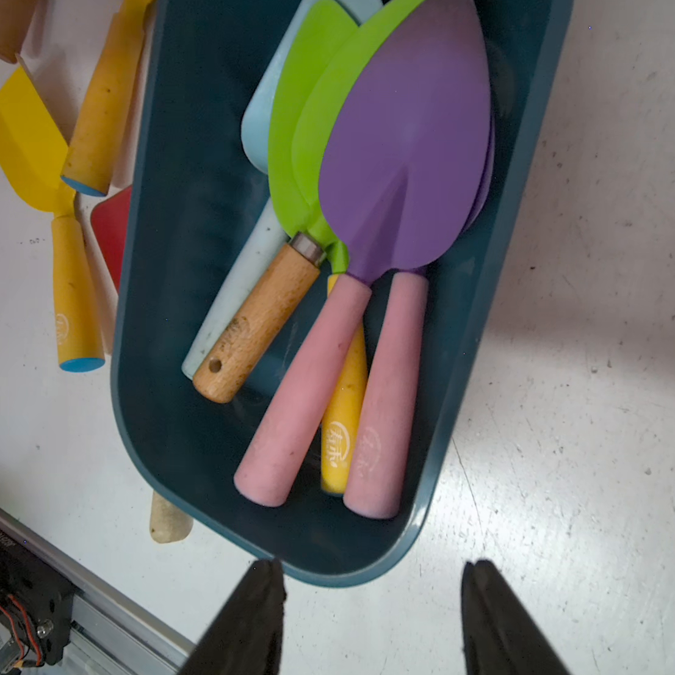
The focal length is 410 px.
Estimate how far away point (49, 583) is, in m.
0.333
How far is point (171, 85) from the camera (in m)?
0.187
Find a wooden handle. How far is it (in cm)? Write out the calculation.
Position in the image: (292, 274)
Endpoints: (205, 397), (303, 256)
Size in pixels = √((303 - 205)² + (397 - 256)²) = 172 px
Physical size ≈ 8.1 cm
Depth = focal length · physical size / size in pixels = 410 · 8.1 / 172 = 19.3 cm
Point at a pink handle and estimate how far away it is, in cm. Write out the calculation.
Position in the image: (279, 445)
Endpoints: (282, 380), (328, 401)
Size in pixels = √((328 - 282)² + (401 - 380)²) = 51 px
Physical size ≈ 2.3 cm
Depth = focal length · physical size / size in pixels = 410 · 2.3 / 51 = 18.5 cm
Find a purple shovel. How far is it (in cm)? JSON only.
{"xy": [409, 137], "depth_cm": 17.2}
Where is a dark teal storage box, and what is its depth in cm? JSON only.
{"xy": [198, 198], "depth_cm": 21.0}
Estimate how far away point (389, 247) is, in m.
0.188
